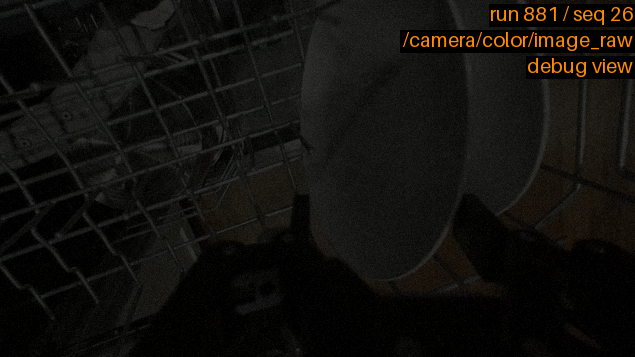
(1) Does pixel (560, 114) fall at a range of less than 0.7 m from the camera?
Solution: No.
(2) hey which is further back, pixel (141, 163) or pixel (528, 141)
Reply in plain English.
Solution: Pixel (141, 163) lies farther out.
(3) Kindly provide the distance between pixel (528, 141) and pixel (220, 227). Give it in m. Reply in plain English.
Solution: About 0.924 m apart.
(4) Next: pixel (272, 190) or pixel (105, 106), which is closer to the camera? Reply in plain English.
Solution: Pixel (105, 106) is in front.
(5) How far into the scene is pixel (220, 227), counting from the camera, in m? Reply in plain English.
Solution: Approximately 1.002 m.
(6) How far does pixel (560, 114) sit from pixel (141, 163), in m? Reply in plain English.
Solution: Around 1.126 m, point to point.
